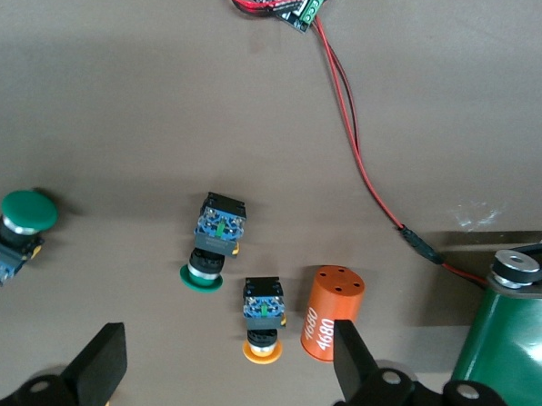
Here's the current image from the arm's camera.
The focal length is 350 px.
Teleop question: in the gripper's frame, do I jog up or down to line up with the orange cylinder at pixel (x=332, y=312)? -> Down
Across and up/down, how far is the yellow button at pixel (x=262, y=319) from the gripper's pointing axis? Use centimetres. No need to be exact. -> Right by 2 centimeters and down by 6 centimeters
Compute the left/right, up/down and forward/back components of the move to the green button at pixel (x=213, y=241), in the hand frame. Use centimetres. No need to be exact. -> Left by 2 centimeters, up by 2 centimeters and forward by 12 centimeters
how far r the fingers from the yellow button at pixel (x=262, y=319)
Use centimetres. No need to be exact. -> Around 16 centimeters
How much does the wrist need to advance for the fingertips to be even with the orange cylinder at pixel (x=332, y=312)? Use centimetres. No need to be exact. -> Around 14 centimeters
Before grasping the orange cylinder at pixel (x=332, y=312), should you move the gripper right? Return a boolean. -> True
